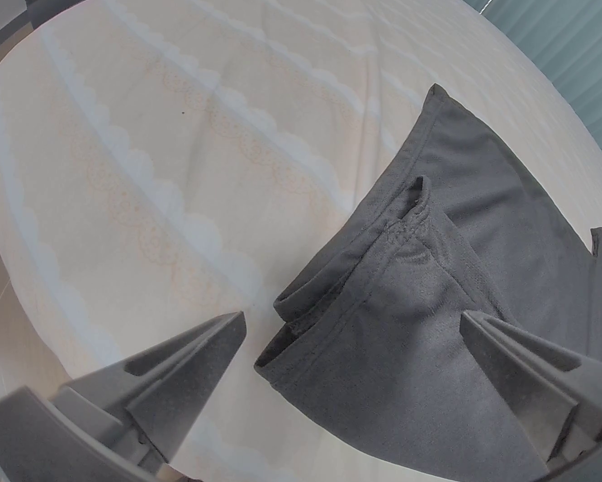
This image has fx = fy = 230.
From the viewpoint of this photo, the point at (420, 73) is 0.205 m away.
The point at (318, 212) lies at roughly 0.136 m from the camera.
From where the picture was taken, the point at (392, 176) is about 0.147 m away.
From the lens, the point at (149, 228) is about 0.116 m away.
The depth at the point at (529, 42) is 0.577 m.
Relative to the camera, the point at (503, 129) is deeper than the point at (531, 219) by 0.045 m.
Taking depth into account, the point at (420, 73) and the point at (392, 176) are 0.177 m apart.
The actual distance between the point at (503, 129) and the point at (529, 42) is close to 1.331 m.
